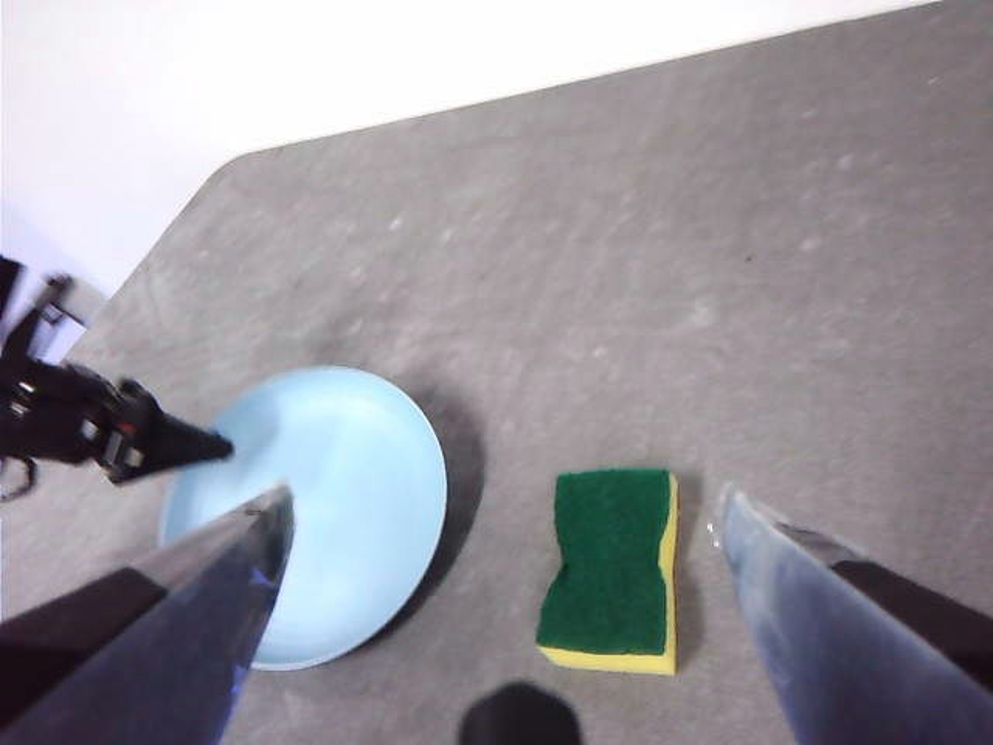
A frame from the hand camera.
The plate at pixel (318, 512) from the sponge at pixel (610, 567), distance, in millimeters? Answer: 243
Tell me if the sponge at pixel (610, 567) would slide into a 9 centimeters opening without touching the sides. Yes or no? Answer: Yes.
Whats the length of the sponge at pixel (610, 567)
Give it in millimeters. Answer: 104
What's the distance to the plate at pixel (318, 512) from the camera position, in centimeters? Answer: 51.1
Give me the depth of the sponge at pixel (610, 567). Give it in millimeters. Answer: 361
